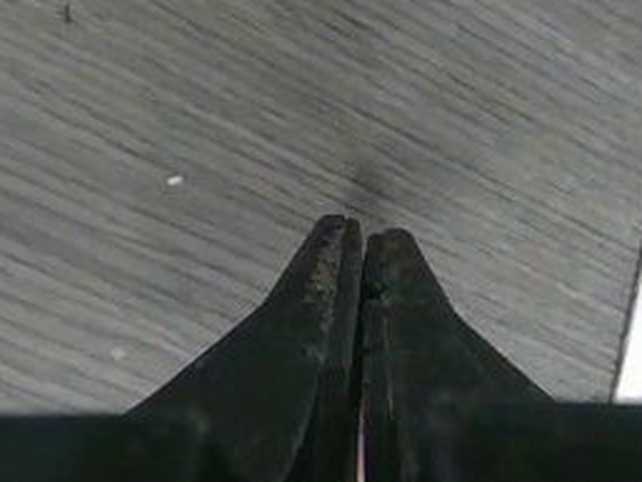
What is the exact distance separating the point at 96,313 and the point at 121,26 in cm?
4.5

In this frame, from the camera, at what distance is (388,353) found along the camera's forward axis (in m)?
0.098

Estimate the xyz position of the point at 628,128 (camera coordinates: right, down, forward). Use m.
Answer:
(0.044, -0.016, 0.152)

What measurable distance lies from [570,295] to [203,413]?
93mm

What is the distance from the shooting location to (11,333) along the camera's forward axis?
166 mm

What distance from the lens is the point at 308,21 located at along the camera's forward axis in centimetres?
14.4

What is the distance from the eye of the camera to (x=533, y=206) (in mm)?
158

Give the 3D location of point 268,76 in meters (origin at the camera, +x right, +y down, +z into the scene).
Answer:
(-0.007, -0.023, 0.148)

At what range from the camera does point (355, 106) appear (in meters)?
0.150

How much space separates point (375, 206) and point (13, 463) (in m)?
0.124

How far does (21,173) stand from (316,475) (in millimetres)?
92

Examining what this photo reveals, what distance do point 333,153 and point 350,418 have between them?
2.59 inches

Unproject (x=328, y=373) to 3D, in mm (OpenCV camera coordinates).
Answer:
(1, 11, 95)

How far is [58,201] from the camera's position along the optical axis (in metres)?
0.156

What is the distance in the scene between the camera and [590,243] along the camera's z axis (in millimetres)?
161

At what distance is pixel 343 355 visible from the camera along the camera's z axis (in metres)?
0.099

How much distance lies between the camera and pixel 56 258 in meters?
0.160
